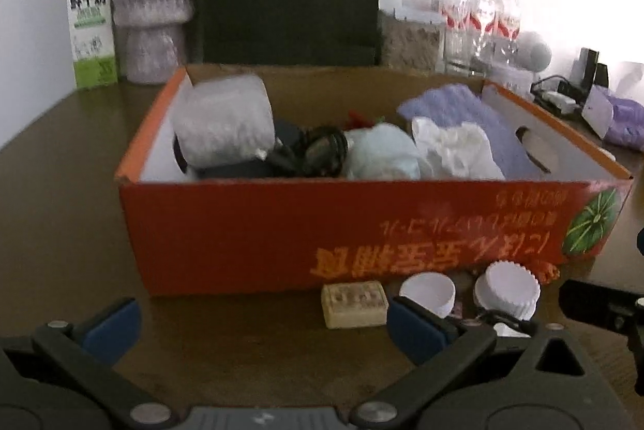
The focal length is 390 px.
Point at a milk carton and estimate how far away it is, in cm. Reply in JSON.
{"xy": [90, 19], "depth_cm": 51.8}
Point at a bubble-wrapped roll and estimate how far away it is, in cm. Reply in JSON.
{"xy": [224, 120], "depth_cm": 26.1}
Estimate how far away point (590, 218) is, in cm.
19.0
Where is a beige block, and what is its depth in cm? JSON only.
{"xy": [354, 305], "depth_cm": 18.4}
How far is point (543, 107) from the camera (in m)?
0.550
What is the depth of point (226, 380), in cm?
16.2
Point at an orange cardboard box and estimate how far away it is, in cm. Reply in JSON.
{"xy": [248, 242], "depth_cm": 17.8}
